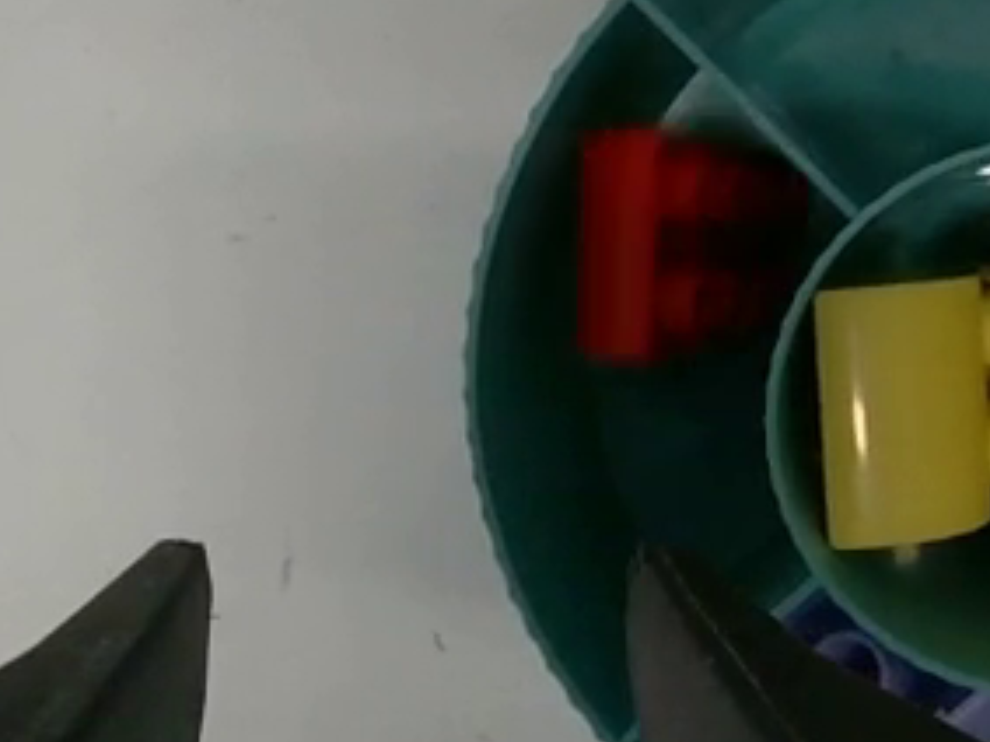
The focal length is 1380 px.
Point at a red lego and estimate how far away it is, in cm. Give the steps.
Location: (690, 222)
Opposite edges: (690, 353), (695, 139)
Apparent size = √((695 − 690)² + (353 − 139)²) = 214 px
Real size ≈ 3.2 cm
Distance from the camera = focal length × real size / apparent size = 1380 × 3.2 / 214 = 20.6 cm
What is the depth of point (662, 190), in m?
0.20
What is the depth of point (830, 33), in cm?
23.2
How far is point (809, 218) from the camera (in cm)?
21.6
